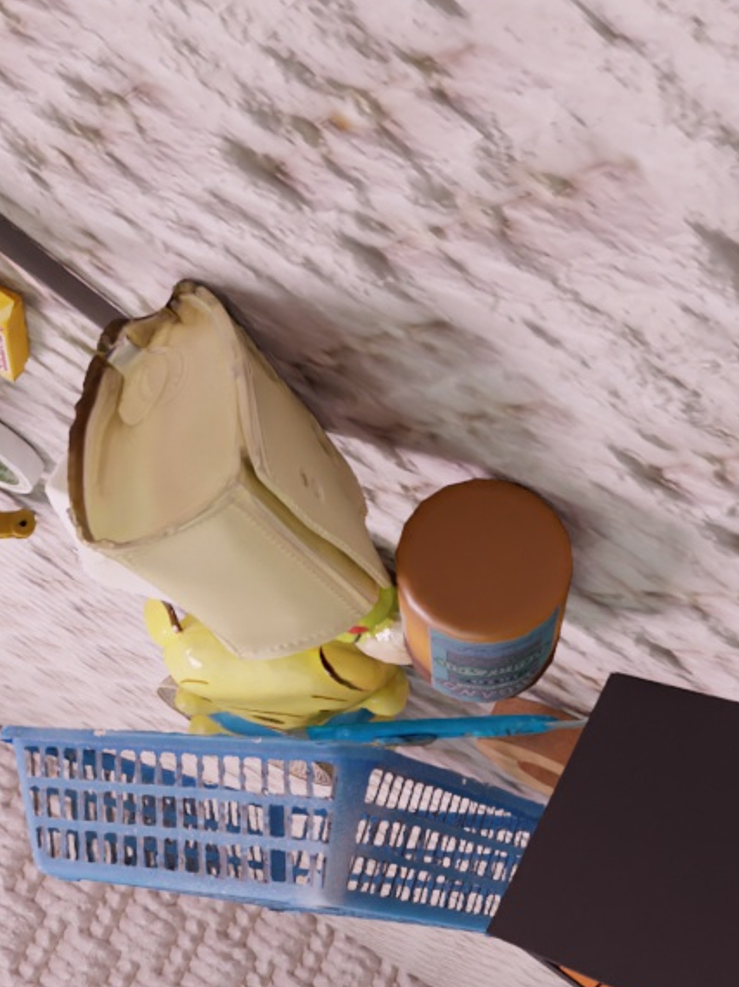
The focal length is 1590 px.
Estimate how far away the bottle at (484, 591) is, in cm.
67.8
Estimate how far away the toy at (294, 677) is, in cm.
95.0
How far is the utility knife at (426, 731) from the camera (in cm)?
87.8
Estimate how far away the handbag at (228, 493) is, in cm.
61.9
